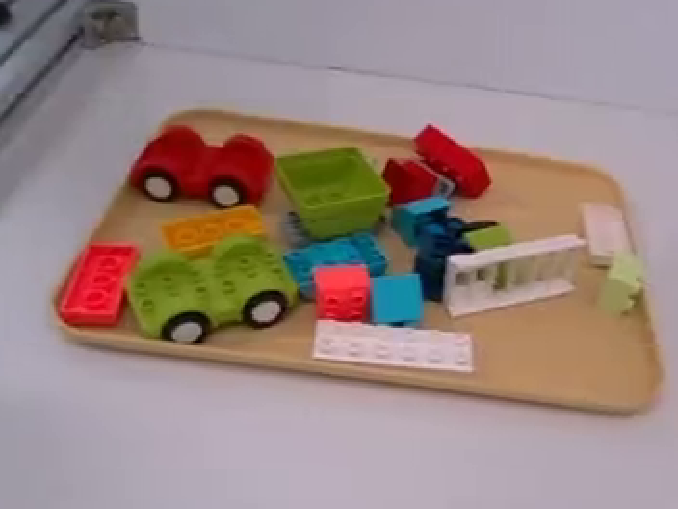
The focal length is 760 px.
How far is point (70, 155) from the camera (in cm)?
57.7
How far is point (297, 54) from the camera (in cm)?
73.9
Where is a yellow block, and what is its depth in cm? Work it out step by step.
Location: (191, 236)
Opposite edges: (165, 242), (263, 221)
Span in pixels = √((263 − 165)² + (242 − 221)²) = 100 px
Actual span ≈ 6.4 cm
Distance = focal length × actual span / span in pixels = 760 × 6.4 / 100 = 48.6 cm
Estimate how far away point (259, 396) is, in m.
0.434
